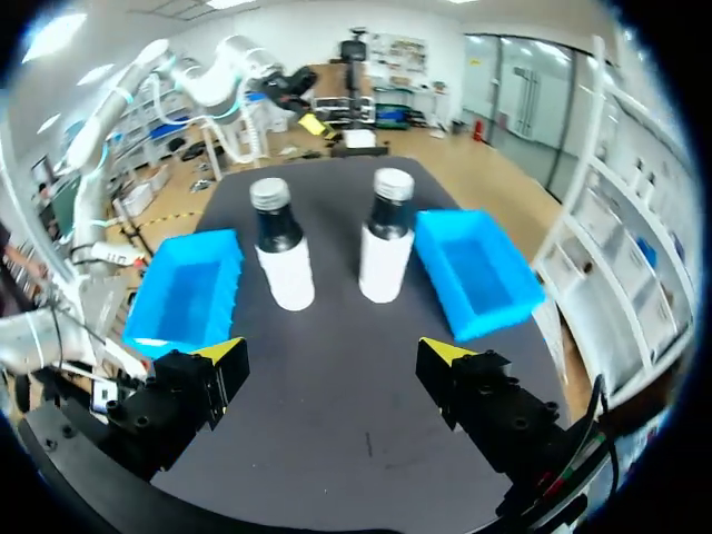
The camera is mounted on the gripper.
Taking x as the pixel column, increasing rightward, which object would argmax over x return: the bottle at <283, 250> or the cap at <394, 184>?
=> the cap
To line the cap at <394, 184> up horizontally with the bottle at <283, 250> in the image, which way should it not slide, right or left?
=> right
